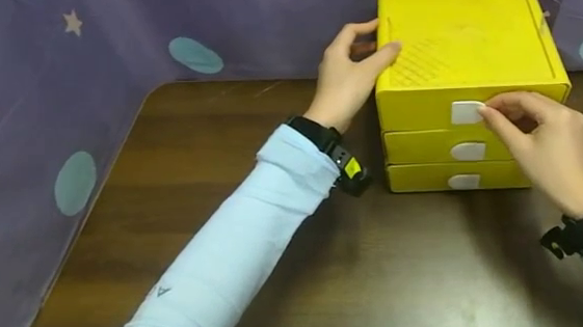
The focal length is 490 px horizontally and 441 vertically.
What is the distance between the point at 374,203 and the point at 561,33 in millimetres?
371

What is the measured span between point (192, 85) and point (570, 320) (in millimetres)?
641

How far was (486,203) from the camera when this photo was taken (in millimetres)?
600

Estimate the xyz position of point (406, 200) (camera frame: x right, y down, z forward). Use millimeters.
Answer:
(145, 54, 623)

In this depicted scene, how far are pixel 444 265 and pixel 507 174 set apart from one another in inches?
5.43

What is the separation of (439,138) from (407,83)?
10.0 cm

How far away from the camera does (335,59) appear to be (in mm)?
477

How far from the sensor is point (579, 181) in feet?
1.256

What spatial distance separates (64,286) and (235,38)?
39.4 cm

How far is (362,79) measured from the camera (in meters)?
0.461

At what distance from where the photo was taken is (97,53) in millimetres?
702

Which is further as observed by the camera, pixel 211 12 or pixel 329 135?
pixel 211 12

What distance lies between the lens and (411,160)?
56.0cm

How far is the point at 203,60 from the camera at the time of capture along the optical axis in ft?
2.554

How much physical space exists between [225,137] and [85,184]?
0.179m

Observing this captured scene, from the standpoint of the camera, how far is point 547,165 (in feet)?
1.282

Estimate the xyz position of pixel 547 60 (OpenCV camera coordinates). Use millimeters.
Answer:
(251, -109, 435)

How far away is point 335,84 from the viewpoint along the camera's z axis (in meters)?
0.462

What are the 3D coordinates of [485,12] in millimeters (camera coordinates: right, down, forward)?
(210, -183, 490)
